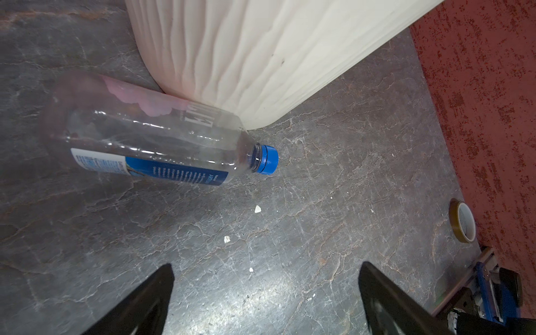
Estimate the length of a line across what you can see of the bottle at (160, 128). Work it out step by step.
Real size ≈ 6.4 cm
Edge pixels: (151, 176), (167, 95)
Apparent size = sqrt((167 - 151)^2 + (176 - 95)^2) = 83 px
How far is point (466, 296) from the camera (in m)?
0.39
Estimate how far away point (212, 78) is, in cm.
14.8
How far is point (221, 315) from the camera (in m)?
0.19
